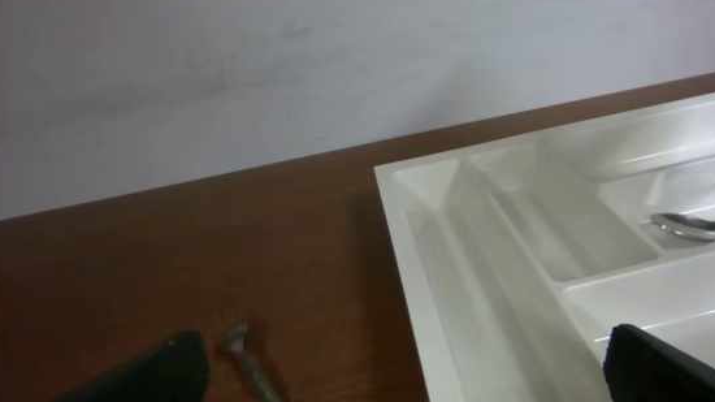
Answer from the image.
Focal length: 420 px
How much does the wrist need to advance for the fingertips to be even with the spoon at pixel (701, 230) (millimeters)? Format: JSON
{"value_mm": 236}
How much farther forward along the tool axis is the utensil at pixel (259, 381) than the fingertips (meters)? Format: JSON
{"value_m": 0.134}
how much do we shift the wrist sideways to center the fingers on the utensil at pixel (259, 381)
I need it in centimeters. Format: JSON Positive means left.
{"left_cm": 10.3}
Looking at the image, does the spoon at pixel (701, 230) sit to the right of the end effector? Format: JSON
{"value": true}
